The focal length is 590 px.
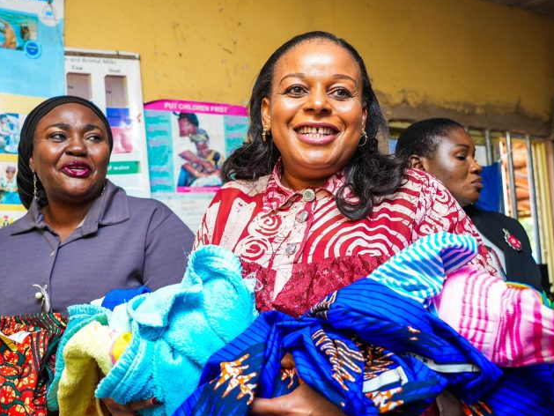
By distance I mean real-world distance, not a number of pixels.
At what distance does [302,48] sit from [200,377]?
3.10ft

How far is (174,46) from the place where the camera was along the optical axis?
357 centimetres

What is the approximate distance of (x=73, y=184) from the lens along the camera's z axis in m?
2.23

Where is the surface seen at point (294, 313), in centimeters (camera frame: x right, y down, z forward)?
(4, 23, 130)

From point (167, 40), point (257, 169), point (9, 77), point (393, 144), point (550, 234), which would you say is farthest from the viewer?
point (550, 234)

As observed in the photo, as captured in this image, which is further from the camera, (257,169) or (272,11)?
(272,11)

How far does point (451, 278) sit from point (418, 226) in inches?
11.4

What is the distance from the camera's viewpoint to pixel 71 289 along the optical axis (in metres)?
2.02

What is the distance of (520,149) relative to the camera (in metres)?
5.69

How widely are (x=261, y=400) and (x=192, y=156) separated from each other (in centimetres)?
259

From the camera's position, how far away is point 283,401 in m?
1.10

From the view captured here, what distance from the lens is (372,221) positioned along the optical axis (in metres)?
1.41

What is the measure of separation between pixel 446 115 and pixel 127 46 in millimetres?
2766

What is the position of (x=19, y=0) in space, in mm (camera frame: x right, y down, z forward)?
(-1338, -1078, 3013)

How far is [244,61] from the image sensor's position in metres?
3.87

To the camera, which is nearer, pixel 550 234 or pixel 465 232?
pixel 465 232

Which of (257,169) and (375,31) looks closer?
(257,169)

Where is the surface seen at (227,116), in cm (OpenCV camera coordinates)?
(-31, -58, 373)

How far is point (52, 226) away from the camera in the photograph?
227 cm

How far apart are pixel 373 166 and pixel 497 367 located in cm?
63

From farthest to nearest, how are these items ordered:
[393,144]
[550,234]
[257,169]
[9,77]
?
[550,234] → [393,144] → [9,77] → [257,169]

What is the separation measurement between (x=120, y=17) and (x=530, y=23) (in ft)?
13.6

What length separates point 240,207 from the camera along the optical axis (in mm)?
1619
